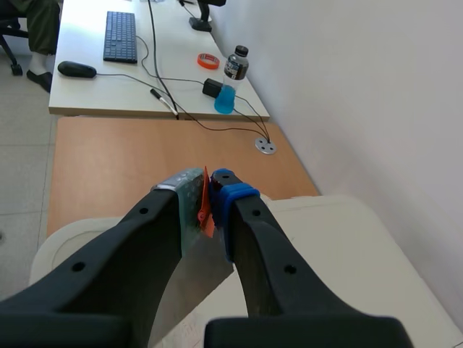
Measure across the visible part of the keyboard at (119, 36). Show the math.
Physical size ≈ 10.8 cm
Endpoints: (105, 36), (135, 38)
Size in the image = √((135 - 105)² + (38 - 36)²) = 30 px
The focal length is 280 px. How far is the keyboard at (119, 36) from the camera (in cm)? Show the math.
Distance = focal length · physical size / size in the image = 280 · 10.8 / 30 = 100.8 cm
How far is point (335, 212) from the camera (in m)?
0.50
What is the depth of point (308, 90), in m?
0.87
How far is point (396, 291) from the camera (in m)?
0.42
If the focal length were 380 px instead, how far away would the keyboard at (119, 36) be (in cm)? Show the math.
Distance = focal length · physical size / size in the image = 380 · 10.8 / 30 = 136.8 cm
